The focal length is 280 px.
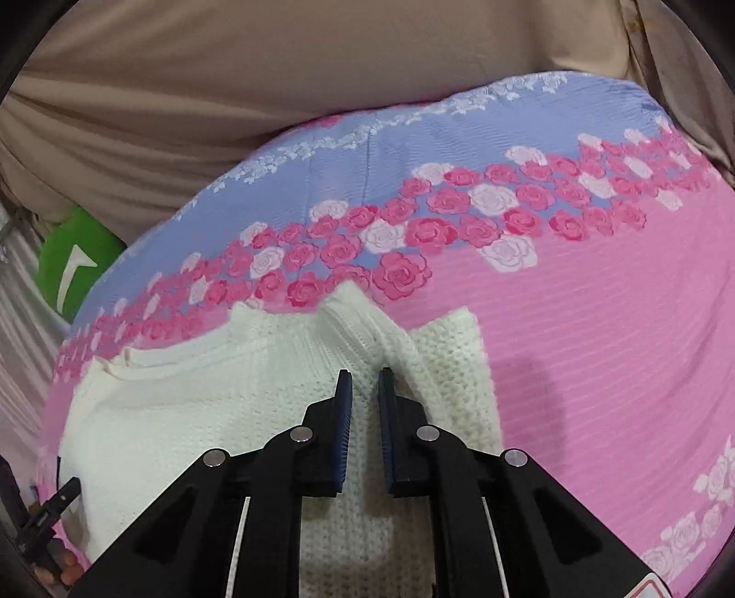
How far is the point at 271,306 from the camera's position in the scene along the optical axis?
0.21m

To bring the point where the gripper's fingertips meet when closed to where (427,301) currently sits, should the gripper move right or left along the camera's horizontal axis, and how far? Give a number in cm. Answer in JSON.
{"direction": "right", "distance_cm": 3.5}

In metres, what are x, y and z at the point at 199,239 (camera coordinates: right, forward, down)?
(-0.228, 0.330, -0.091)

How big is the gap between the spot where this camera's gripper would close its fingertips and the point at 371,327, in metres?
0.03

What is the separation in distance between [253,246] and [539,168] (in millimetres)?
285

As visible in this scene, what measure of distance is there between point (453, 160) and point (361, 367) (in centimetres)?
21.2

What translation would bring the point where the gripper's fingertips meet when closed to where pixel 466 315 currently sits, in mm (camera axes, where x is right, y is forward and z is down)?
(47, 2, -32)

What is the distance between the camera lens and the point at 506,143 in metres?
0.23

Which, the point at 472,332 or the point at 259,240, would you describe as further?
the point at 259,240

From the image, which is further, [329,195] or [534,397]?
[329,195]

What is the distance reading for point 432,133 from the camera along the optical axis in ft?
0.88

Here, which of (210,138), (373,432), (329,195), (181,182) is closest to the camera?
(373,432)

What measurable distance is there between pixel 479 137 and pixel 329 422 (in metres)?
0.30

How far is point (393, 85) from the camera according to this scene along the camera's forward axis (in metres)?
0.34

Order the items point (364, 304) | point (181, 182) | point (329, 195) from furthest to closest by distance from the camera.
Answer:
point (181, 182), point (329, 195), point (364, 304)

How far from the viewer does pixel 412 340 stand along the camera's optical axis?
12.9 centimetres

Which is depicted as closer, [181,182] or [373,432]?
[373,432]

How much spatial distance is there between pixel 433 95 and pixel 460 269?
0.37 metres

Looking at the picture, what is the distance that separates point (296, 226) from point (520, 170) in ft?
0.70

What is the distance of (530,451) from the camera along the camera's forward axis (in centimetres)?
10.2

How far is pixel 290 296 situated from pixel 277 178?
0.20 m

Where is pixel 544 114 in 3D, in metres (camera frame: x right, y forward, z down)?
(0.214, 0.230, -0.231)

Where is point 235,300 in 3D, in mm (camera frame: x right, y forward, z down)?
(-116, 232, -6)

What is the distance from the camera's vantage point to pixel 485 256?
0.554 feet

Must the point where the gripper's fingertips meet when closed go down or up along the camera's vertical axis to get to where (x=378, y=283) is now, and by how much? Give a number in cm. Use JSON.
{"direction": "up", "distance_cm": 5.2}

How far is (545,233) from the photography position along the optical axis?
0.533 feet

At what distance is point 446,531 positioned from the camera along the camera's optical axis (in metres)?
0.04
